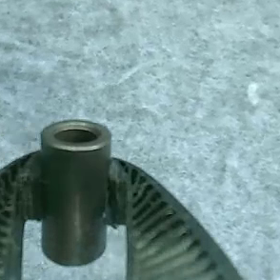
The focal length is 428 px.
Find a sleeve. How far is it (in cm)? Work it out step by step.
Position in the image: (75, 199)
Endpoints: (75, 120), (75, 265)
Size in the image = 265 − 120 = 145 px
Actual size ≈ 3.8 cm
Depth = focal length × actual size ÷ size in the image = 428 × 3.8 ÷ 145 = 11.2 cm
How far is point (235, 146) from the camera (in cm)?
17.9
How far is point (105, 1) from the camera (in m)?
0.187
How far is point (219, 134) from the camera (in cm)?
17.9
